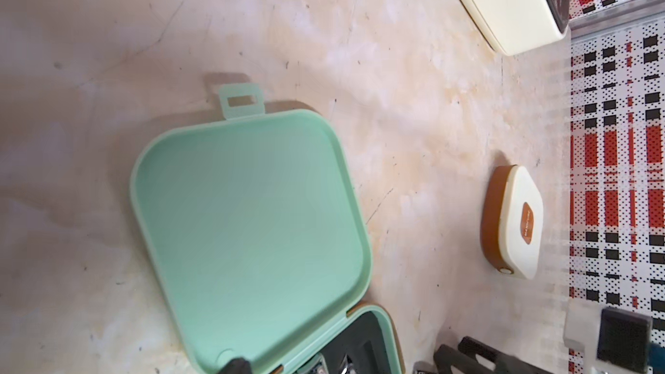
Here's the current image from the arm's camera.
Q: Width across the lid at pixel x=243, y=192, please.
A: 4.3 inches
